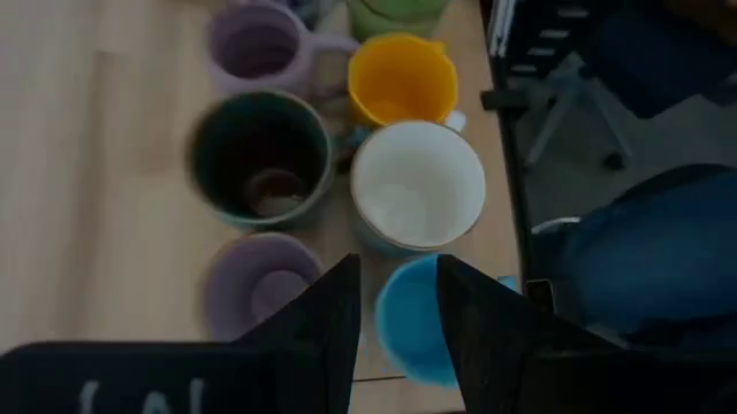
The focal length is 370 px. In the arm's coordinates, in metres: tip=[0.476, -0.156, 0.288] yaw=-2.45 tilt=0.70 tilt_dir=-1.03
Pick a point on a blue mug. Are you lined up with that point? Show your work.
Blue mug: pixel (417, 337)
Where the gripper would land if lowered straight down: (347, 324)
Offset right in the picture ≈ 0.042 m
Offset up in the picture ≈ -0.015 m
Picture right, in the arm's axes = (cos(yaw), sin(yaw)) = (cos(-2.45), sin(-2.45)) = (-0.770, -0.638)
Picture up, in the arm's axes = (-sin(yaw), cos(yaw)) = (0.638, -0.770)
Move = offset right × picture right + offset up × picture up = 0.042 × (-0.770, -0.638) + (-0.015) × (0.638, -0.770) = (-0.042, -0.015) m
New position = tip + move = (0.476, -0.156) + (-0.042, -0.015) = (0.434, -0.171) m
Distance to move = √((-0.042)² + (-0.015)²) = 0.045 m
Lined up (within 0.02 m)? 0.045 ≥ 0.02, so no
